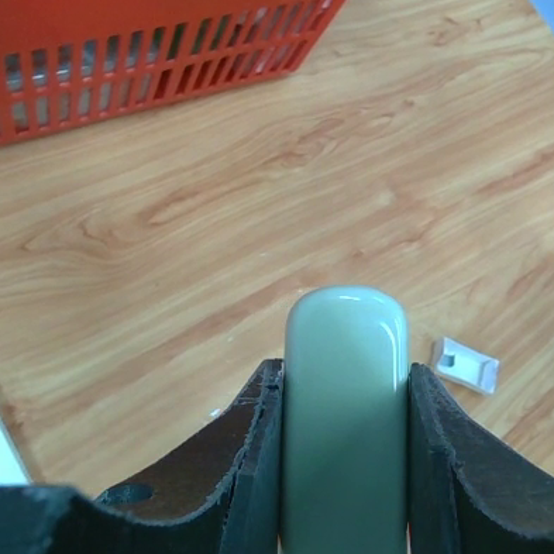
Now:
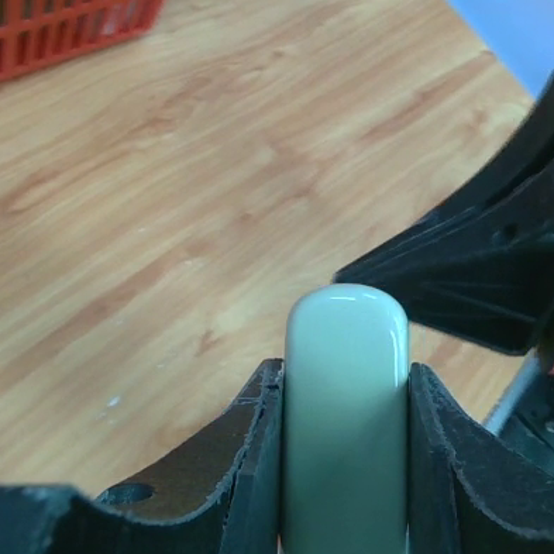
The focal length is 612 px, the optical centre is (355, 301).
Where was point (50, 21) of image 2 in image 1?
[212, 58]
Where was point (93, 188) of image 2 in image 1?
[225, 210]
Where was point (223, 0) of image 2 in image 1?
[364, 49]
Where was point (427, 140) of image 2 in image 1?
[543, 200]
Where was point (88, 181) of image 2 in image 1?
[221, 203]
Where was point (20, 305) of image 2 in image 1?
[147, 309]
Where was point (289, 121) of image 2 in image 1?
[411, 168]
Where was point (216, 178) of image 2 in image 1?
[336, 214]
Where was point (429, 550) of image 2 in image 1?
on the gripper
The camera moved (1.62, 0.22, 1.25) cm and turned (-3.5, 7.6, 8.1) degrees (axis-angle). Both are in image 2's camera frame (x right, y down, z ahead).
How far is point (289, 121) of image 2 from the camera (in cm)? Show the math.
In image 1: (411, 168)
Lens distortion: small
Corrected for the turn = (411, 168) rotated by (3.5, -7.6, -8.1) degrees = (308, 128)
Shift in x = 308 − 289 = 19 px
Pixels from centre = 308 − 355 = -47 px
Depth = (focal length × move right − pixels from centre × move ahead) ÷ shift = (612 × 1.62 − (-47) × 1.25) ÷ 19 = (991.44 − (-58.75)) ÷ 19 = 1050.19 ÷ 19 = 55.3 cm
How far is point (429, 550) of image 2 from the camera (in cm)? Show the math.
In image 1: it moves with the camera, so can't triangulate
Estimated depth ≈ 9.8 cm
